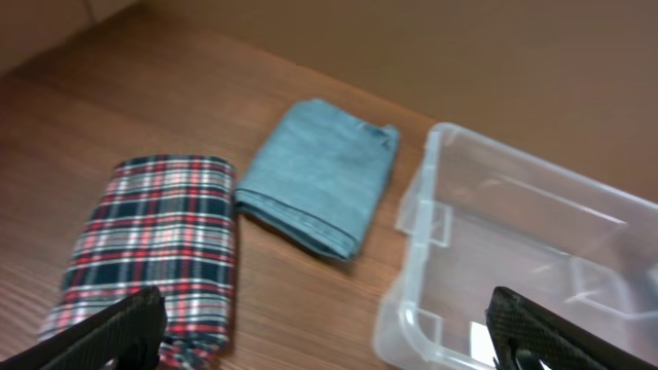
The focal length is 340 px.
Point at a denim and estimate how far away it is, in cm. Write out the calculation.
Position in the image: (312, 185)
Edge pixels: (259, 152), (377, 199)
Apparent size = √((377 - 259)² + (199 - 152)²) = 127 px
Physical size ≈ 16.9 cm
Depth = focal length · physical size / apparent size = 340 · 16.9 / 127 = 45.2 cm
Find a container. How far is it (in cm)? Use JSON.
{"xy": [512, 224], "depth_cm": 50.2}
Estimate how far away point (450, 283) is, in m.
0.434
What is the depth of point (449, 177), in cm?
47.3
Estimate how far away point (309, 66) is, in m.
0.634
